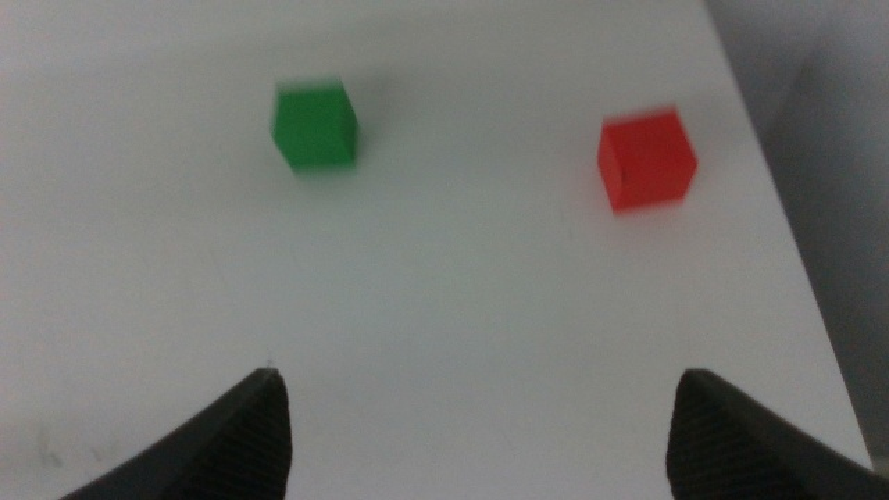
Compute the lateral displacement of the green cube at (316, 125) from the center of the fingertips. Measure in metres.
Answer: 0.106 metres to the left.
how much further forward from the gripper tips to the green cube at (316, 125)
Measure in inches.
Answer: 15.2 inches.
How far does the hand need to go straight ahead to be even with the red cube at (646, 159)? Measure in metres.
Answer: 0.326 metres.
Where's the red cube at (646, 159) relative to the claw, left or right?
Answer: Right.
